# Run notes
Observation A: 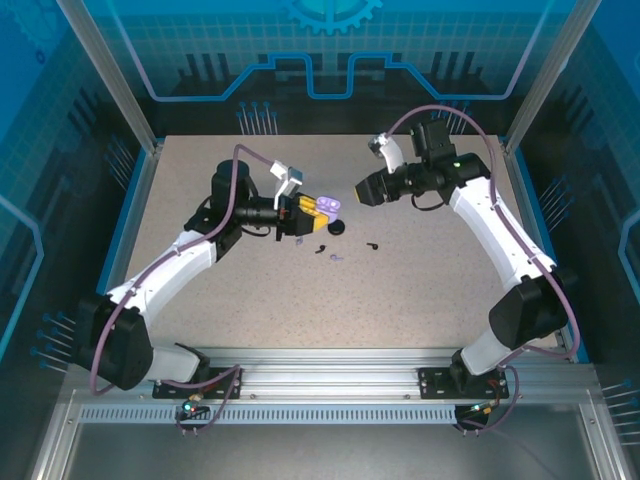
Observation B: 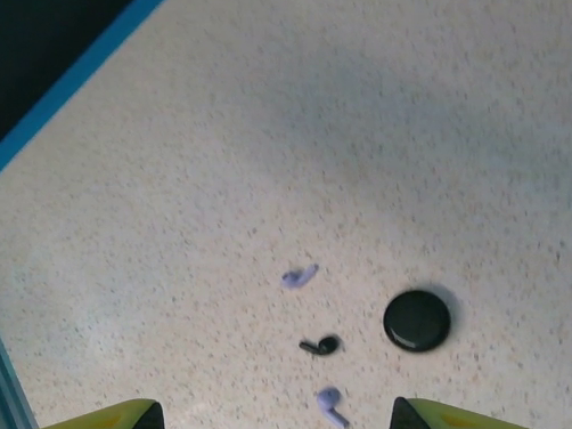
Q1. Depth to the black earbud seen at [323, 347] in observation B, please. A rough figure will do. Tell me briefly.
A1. Depth: 14 inches.

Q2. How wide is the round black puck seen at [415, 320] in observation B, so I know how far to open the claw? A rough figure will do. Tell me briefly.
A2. 2 inches or so.

